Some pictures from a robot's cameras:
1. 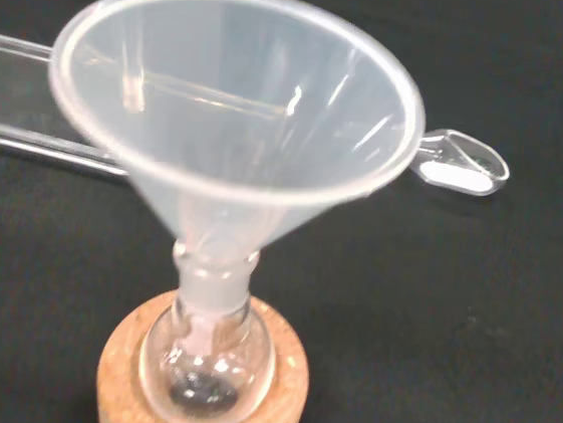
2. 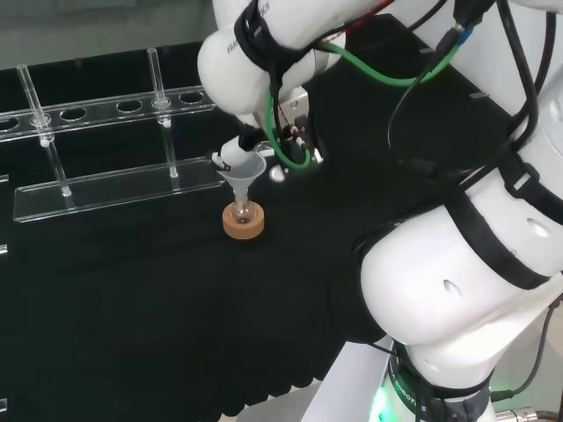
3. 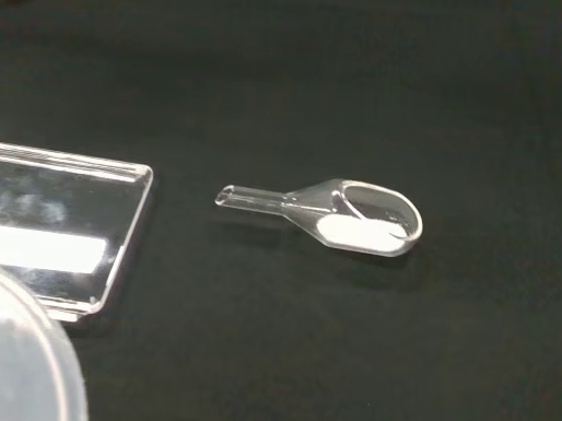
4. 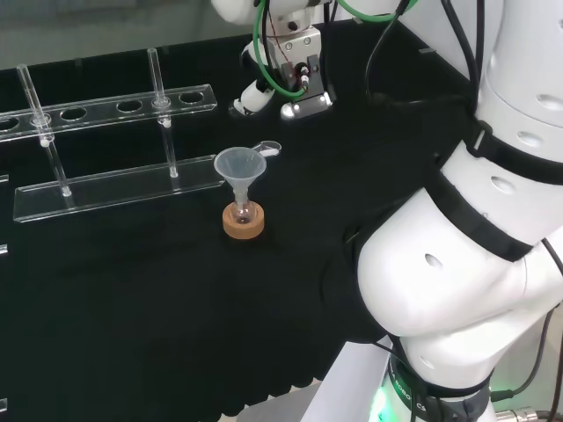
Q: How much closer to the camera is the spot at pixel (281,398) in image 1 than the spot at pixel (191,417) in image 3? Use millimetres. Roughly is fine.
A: 65 millimetres
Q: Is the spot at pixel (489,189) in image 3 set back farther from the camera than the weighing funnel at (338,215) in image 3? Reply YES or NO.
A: YES
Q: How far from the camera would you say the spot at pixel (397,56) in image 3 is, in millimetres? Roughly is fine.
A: 470 millimetres
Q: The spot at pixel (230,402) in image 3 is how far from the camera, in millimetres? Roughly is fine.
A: 282 millimetres
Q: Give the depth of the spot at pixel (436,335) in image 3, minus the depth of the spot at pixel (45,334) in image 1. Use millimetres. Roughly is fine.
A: 50 millimetres
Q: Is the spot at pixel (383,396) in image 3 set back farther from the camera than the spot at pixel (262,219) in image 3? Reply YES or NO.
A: NO
